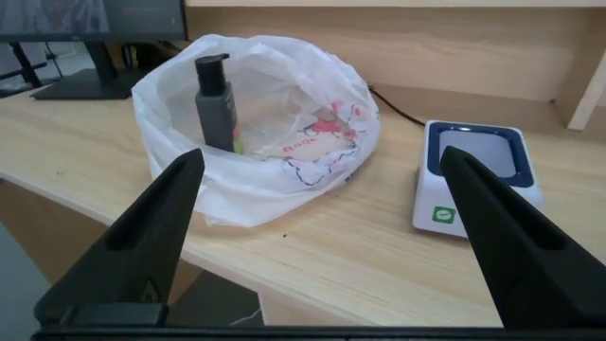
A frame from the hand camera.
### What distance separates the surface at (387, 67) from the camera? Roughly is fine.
The depth is 63 centimeters.

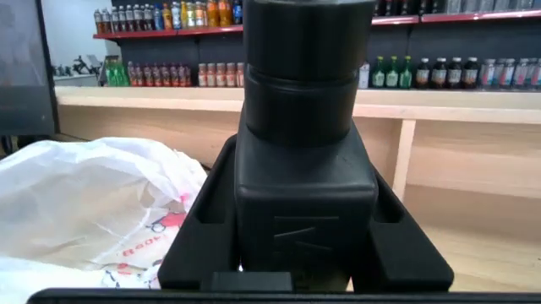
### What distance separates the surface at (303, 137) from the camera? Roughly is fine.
The depth is 7 centimeters.

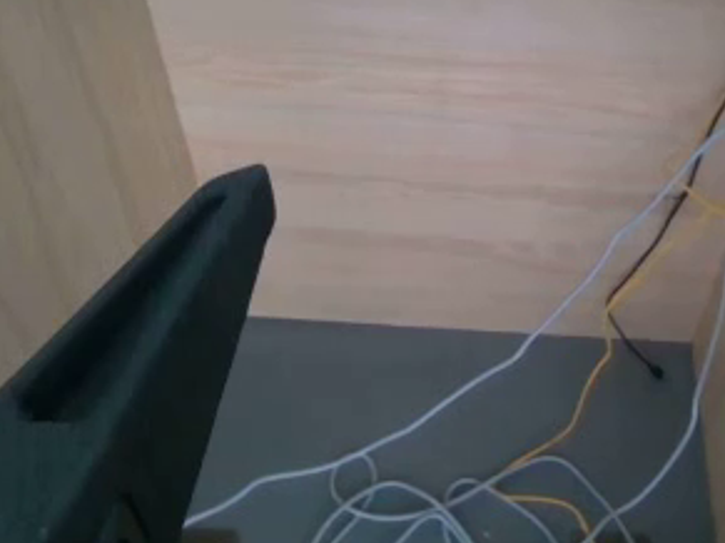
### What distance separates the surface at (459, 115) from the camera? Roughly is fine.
The depth is 102 centimeters.

